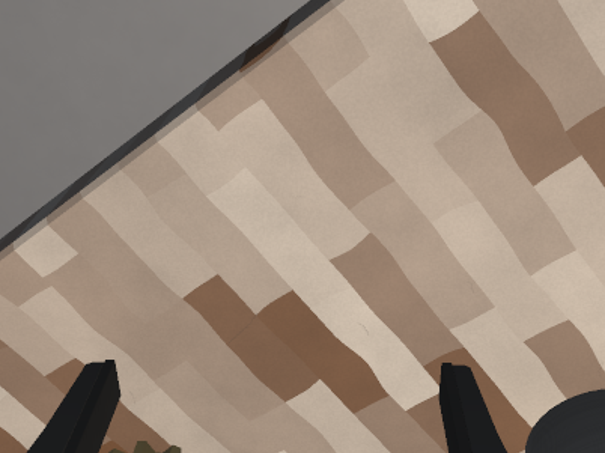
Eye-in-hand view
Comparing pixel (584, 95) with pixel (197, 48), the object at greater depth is pixel (197, 48).
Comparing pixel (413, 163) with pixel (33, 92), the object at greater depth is pixel (33, 92).
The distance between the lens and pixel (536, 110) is nineteen centimetres.
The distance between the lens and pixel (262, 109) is nineteen centimetres.
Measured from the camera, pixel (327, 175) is twenty centimetres away.
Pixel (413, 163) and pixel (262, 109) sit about five centimetres from each other.
